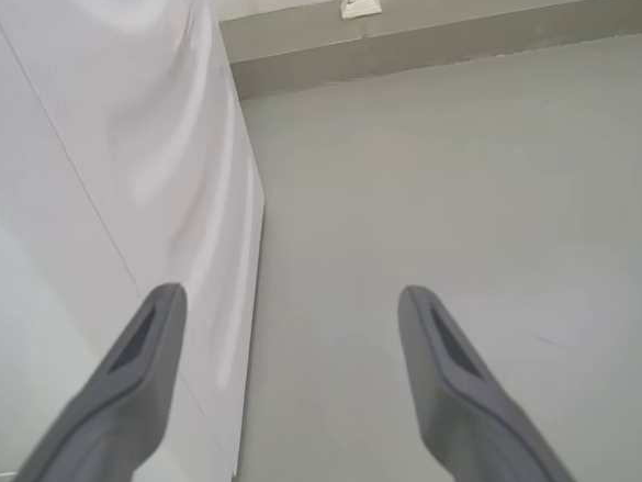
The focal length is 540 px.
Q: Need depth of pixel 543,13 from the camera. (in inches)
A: 36.9
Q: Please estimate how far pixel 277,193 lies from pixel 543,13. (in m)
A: 0.563
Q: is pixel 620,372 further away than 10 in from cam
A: Yes.
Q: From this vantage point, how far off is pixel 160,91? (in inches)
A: 14.8
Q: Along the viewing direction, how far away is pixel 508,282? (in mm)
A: 573
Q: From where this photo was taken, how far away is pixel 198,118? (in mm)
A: 460
